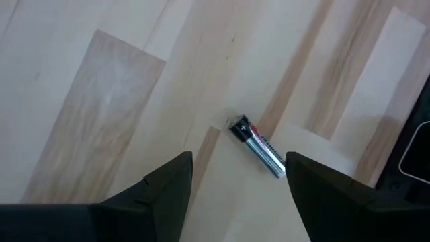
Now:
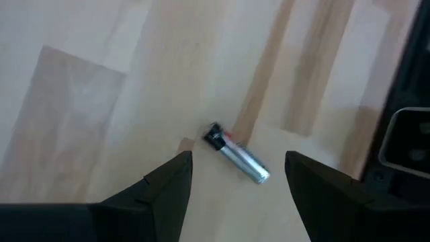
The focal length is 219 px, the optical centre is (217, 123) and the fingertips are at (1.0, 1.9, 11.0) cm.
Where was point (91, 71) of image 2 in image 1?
[134, 56]
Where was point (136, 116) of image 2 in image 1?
[169, 102]
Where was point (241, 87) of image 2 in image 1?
[270, 85]
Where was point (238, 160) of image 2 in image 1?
[261, 153]
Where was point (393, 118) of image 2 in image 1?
[417, 130]
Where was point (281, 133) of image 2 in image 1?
[305, 133]
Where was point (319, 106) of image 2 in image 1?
[343, 112]
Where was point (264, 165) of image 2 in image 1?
[283, 160]
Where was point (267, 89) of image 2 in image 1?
[295, 90]
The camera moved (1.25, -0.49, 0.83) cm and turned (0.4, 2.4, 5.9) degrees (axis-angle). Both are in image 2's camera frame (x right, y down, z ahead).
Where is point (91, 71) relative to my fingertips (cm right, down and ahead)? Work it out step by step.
Match in image 1: (134, 56)
Lens distortion: small
Corrected for the turn = (134, 56) rotated by (-0.4, -2.4, -5.9) degrees = (117, 66)
Parallax in x = 117 - 91 = 26 px
Pixels from centre = 117 - 217 = -100 px
Depth = (focal length × move right - pixels from centre × move ahead) / parallax = (219 × 1.25 - (-100) × 0.83) / 26 = (273.75 - (-83)) / 26 = 356.75 / 26 = 13.7 cm
Right of the camera = (x - centre x) × depth / focal length = (91 - 217) × 13.7 / 219 = -7.9 cm
Down from the camera = (y - centre y) × depth / focal length = (71 - 123) × 13.7 / 219 = -3.3 cm
Offset = (right, down, depth) - fingertips = (-7.9, -3.3, 13.7) - (1.0, 1.9, 11.0) = (-8.9, -5.2, 2.7) cm
Between the fingers? no
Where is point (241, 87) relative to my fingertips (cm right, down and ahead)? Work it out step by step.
Match in image 1: (270, 85)
Lens distortion: small
Corrected for the turn = (270, 85) rotated by (-0.4, -2.4, -5.9) degrees = (256, 82)
Parallax in x = 256 - 241 = 15 px
Pixels from centre = 256 - 217 = 39 px
Depth = (focal length × move right - pixels from centre × move ahead) / parallax = (219 × 1.25 - 39 × 0.83) / 15 = (273.75 - 32.37) / 15 = 241.38 / 15 = 16.1 cm
Right of the camera = (x - centre x) × depth / focal length = (241 - 217) × 16.1 / 219 = 1.8 cm
Down from the camera = (y - centre y) × depth / focal length = (87 - 123) × 16.1 / 219 = -2.6 cm
Offset = (right, down, depth) - fingertips = (1.8, -2.6, 16.1) - (1.0, 1.9, 11.0) = (0.8, -4.5, 5.1) cm
Between the fingers? no
